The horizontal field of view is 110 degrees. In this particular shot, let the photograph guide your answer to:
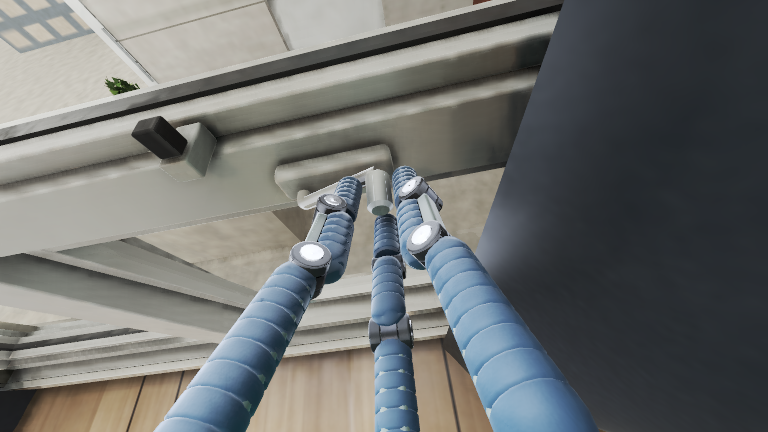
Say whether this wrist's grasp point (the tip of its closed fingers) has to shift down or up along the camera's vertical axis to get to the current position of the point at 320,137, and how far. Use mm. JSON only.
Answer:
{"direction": "up", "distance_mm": 49}

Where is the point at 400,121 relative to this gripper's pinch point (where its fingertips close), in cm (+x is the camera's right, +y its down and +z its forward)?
(1.4, -5.9, 2.2)

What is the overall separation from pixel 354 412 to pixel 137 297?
0.527 meters

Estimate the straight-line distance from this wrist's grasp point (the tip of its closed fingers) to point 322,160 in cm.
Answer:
6.6

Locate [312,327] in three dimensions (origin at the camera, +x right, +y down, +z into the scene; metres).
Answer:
(-0.189, 0.294, 0.720)

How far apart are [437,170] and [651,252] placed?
0.562 feet

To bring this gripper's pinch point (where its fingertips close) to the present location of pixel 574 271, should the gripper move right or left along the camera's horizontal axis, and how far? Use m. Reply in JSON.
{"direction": "right", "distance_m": 0.075}

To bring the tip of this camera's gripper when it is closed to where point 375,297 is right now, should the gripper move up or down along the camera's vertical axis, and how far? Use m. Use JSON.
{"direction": "down", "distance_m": 0.044}

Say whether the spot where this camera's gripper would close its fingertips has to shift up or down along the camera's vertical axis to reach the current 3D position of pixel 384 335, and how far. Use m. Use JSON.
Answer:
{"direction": "down", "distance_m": 0.057}

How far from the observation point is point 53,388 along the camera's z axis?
0.840 m

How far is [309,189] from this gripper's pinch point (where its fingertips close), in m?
0.075

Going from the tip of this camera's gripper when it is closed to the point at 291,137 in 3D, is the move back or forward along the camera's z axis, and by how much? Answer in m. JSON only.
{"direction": "forward", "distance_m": 0.026}

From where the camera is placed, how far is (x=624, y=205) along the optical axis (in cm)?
7.2

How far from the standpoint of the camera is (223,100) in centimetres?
19.1

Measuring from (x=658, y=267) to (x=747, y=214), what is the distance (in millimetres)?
27

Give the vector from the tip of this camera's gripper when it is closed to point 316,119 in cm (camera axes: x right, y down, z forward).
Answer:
(-4.6, -6.3, 3.0)

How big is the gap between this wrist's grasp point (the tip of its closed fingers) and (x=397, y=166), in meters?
0.070

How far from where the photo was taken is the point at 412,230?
10.4 centimetres

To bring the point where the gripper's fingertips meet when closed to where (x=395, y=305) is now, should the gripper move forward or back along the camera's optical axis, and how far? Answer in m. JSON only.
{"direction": "back", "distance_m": 0.048}

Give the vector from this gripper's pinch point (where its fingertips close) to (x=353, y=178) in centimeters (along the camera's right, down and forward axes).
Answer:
(-1.6, -1.6, 0.0)
